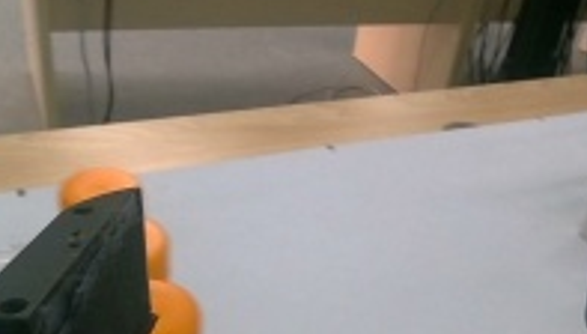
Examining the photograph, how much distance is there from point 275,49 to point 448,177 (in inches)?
82.33

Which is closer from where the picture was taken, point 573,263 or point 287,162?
point 573,263

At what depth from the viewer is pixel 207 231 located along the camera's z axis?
355 millimetres

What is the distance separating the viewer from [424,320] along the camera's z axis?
314 mm

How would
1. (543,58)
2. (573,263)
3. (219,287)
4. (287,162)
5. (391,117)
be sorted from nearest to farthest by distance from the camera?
1. (219,287)
2. (573,263)
3. (287,162)
4. (391,117)
5. (543,58)

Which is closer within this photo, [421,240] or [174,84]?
[421,240]

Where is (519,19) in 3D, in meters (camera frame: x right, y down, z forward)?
(0.535, -0.346, 1.550)

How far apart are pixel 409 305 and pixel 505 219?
0.114 m

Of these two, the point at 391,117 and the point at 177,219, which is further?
the point at 391,117

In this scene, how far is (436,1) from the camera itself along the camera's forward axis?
1.787 m

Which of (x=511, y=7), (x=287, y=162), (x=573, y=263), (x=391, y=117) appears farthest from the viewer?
(x=511, y=7)

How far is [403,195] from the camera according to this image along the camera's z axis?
1.349ft

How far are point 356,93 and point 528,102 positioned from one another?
1612 mm

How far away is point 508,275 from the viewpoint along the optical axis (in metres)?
0.352

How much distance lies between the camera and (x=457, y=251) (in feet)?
1.202

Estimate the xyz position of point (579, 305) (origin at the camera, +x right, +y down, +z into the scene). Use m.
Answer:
(0.153, 0.074, 0.337)

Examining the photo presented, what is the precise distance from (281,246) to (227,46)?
215.2 cm

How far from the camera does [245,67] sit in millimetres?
2291

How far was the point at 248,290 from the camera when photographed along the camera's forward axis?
318 millimetres

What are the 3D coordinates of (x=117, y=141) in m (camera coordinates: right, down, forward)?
(-0.124, -0.017, 0.461)

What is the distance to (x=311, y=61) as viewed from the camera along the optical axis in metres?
2.419

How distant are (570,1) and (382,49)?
898 millimetres
